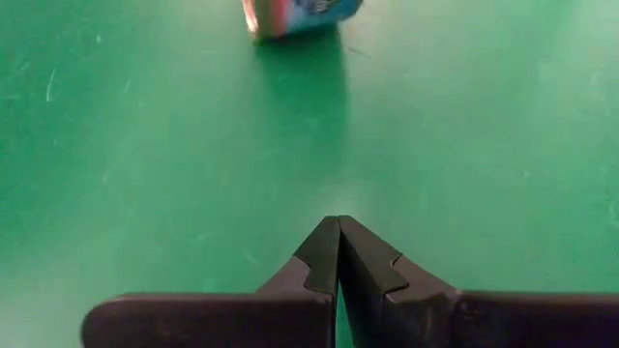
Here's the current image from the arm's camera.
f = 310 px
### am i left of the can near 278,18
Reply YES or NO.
NO

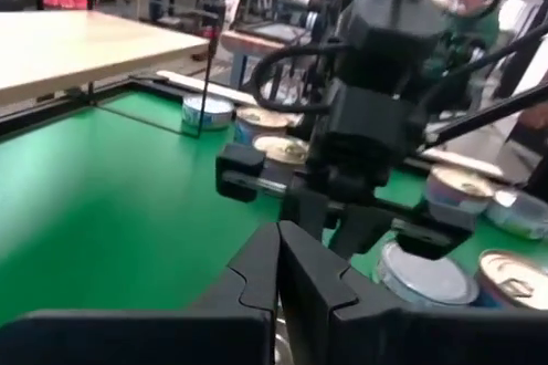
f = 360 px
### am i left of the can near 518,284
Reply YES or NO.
YES

